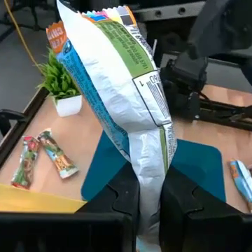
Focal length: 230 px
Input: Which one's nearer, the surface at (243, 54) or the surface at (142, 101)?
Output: The surface at (142, 101)
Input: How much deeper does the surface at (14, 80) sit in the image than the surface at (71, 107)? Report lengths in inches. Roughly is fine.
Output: 56in
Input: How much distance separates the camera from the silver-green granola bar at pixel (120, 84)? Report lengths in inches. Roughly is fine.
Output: 3in
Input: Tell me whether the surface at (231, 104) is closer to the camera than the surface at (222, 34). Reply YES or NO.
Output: NO
